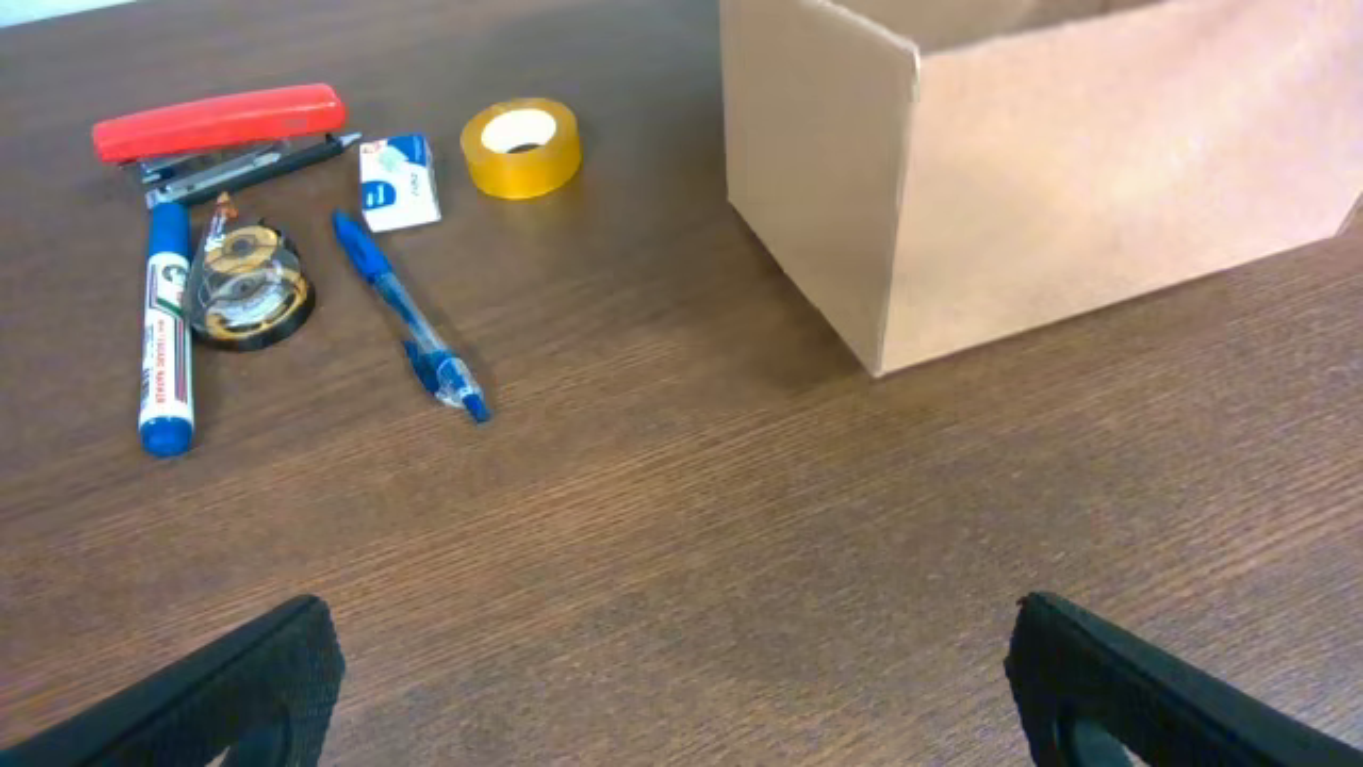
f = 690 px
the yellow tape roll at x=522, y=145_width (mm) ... 52
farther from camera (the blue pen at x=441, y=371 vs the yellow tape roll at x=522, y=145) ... yellow tape roll
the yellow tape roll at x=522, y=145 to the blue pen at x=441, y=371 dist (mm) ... 126
